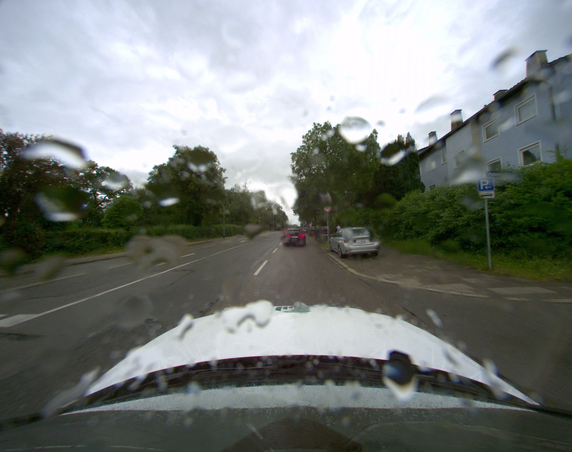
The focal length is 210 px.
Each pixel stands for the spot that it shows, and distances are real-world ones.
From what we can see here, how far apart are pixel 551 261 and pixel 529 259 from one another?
466 mm

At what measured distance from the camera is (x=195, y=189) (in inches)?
1151

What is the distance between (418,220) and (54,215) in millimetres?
22069

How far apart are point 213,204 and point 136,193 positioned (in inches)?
1129

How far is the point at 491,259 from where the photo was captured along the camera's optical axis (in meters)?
6.90

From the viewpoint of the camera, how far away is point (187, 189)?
27293 mm

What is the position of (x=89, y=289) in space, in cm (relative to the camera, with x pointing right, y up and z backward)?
(-528, -167, -562)

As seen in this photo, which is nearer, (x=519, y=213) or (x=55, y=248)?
(x=519, y=213)

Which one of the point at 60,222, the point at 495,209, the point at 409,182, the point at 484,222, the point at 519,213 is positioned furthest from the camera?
the point at 409,182

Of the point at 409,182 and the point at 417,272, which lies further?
the point at 409,182

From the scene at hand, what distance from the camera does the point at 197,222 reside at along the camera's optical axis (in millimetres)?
33664

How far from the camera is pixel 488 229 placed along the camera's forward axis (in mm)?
7383

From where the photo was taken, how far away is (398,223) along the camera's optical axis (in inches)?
539

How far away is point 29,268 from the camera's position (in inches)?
374

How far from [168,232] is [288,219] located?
1459 centimetres

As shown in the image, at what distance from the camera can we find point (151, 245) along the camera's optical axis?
19999mm

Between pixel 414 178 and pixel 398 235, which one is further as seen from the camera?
pixel 414 178

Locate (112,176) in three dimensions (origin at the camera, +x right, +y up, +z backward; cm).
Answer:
(-3563, 963, -4300)

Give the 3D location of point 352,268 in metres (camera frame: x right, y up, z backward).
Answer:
(2.29, -1.58, -7.84)

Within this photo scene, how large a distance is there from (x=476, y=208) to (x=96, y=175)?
57.7m

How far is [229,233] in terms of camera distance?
4237 cm

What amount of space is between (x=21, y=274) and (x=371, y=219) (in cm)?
2129

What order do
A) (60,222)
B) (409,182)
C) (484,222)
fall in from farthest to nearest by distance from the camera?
(409,182) → (60,222) → (484,222)
